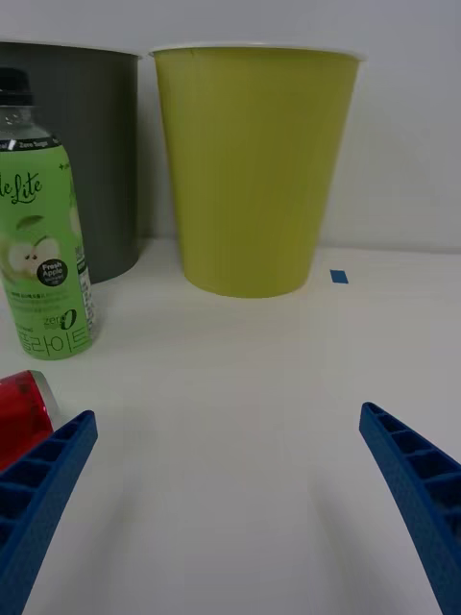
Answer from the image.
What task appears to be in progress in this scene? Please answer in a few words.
Possibly sorting items into bins.

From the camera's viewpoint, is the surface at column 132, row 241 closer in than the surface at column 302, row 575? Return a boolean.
false

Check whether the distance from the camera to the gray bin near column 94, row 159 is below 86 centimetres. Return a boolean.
true

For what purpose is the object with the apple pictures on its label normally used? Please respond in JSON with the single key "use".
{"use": "holding a beverage for drinking"}

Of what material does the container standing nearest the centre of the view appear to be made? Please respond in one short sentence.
It appears to be made of plastic.

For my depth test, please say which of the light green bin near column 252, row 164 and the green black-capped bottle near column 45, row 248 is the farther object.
light green bin

